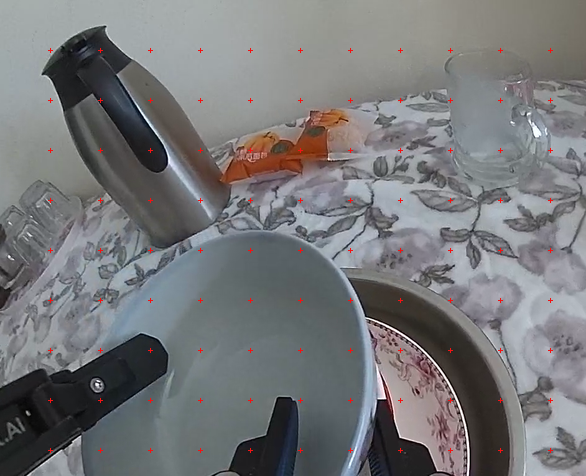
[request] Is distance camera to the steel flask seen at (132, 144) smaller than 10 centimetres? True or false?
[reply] False.
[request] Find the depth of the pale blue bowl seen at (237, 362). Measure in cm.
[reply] Approx. 13.6 centimetres.
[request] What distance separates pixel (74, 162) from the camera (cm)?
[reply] Approx. 65.5 centimetres.
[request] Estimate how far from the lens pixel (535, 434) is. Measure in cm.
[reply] Approx. 18.2 centimetres.
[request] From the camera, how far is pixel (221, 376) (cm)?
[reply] Approx. 13.6 centimetres.
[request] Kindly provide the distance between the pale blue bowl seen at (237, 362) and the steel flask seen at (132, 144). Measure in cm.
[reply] Approx. 26.1 centimetres.
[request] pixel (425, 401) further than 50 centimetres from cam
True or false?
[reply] False.
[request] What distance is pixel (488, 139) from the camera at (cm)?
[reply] Approx. 30.5 centimetres.
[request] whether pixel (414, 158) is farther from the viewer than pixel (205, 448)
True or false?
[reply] True.
